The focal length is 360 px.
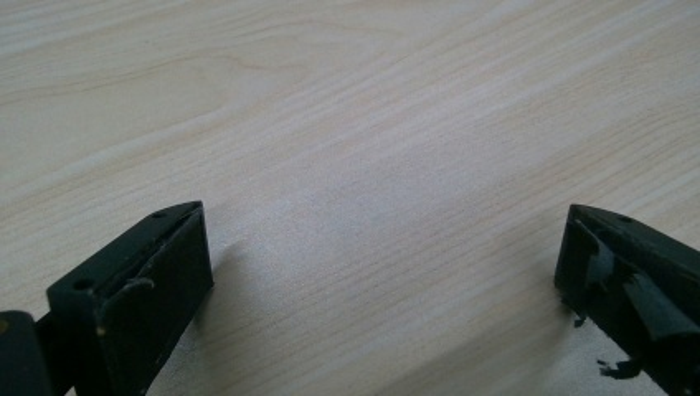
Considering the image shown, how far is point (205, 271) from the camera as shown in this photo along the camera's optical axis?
3.59 inches

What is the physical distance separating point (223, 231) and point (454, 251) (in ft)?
0.22

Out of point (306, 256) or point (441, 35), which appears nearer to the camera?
point (306, 256)

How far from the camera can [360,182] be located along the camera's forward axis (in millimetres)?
110

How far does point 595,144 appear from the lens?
115mm

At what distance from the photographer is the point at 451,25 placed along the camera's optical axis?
14.0 cm

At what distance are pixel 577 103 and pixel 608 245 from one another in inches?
2.81

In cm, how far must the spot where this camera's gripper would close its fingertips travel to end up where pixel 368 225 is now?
1.0

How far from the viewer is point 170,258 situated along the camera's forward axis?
2.81 inches

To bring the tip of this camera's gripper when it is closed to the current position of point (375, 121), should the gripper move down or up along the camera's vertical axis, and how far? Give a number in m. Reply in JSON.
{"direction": "up", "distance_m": 0.033}

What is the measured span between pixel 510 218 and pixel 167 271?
0.295 feet

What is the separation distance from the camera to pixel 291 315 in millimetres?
93

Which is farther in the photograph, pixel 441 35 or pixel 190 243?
pixel 441 35

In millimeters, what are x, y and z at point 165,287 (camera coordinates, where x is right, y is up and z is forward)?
(-36, -18, 70)

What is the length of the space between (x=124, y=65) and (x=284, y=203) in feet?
0.28

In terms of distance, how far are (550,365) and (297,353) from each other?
6.2cm

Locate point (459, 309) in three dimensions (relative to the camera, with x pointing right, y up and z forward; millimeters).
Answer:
(29, -29, 93)

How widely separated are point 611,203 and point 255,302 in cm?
10.7

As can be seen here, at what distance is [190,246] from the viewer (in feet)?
0.26

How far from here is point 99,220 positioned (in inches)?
4.19

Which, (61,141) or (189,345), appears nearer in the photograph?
(189,345)

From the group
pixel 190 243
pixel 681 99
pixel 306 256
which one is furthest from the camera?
pixel 681 99

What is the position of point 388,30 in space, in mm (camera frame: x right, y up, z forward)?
(15, 66, 139)

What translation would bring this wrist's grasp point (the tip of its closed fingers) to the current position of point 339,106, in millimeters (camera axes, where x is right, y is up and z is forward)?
(-13, 39, 10)

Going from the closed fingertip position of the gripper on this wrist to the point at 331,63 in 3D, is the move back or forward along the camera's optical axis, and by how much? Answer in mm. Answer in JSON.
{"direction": "forward", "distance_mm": 19}

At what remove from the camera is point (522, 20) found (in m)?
0.14

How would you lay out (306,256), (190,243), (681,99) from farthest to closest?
(681,99), (306,256), (190,243)
